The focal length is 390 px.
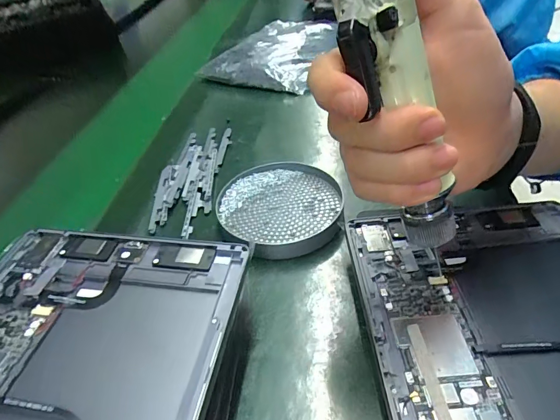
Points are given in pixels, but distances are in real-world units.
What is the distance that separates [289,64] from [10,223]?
69.0 centimetres

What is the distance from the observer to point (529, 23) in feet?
2.594

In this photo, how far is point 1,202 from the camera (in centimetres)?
79.8

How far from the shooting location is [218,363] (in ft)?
0.651

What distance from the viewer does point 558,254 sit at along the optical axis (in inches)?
10.65

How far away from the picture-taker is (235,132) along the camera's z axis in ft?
1.583

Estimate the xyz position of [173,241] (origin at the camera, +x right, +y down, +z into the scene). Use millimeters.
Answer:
(-73, 21, 265)

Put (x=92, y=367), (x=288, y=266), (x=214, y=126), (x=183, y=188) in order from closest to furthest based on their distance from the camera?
(x=92, y=367), (x=288, y=266), (x=183, y=188), (x=214, y=126)

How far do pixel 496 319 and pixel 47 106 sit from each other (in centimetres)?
94.0

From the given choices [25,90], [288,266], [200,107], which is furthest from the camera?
[25,90]

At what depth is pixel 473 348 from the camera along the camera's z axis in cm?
22.2

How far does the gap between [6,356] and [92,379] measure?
0.175ft

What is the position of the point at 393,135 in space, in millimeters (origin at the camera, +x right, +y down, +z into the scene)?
(51, -33, 174)

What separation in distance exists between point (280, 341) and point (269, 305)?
0.031 metres

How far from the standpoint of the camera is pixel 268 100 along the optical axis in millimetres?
549

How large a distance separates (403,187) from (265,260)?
159 mm

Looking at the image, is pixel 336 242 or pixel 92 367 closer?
pixel 92 367

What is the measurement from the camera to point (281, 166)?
15.55 inches

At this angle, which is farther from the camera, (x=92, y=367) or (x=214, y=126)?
(x=214, y=126)

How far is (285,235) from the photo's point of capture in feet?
1.087

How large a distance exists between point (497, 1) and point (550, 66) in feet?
1.771

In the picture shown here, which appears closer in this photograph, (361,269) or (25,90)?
(361,269)

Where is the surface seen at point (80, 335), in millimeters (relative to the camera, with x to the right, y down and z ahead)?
(-113, 72, 220)
